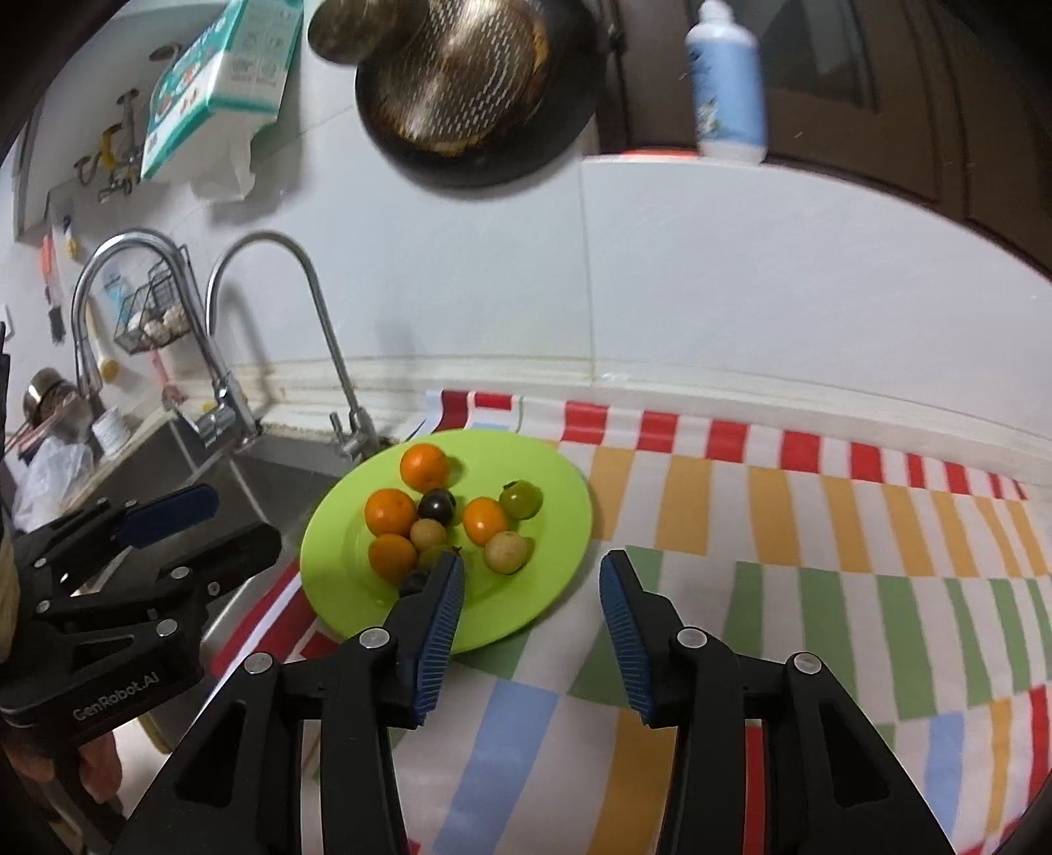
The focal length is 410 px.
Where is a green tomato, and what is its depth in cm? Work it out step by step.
Location: (520, 500)
Endpoints: (502, 491), (538, 509)
Span in the image = sqrt((538 - 502)^2 + (509 - 491)^2) = 40 px
True span: about 2.9 cm
Depth = focal length * true span / span in the image = 410 * 2.9 / 40 = 29.7 cm
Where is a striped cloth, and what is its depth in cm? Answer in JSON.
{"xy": [841, 565], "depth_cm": 22.0}
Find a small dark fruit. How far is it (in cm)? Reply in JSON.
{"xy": [436, 506], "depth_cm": 28.5}
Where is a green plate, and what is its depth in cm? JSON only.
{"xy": [348, 595], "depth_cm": 24.1}
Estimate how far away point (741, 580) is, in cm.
23.2
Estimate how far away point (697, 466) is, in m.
0.326
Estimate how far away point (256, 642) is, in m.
0.219
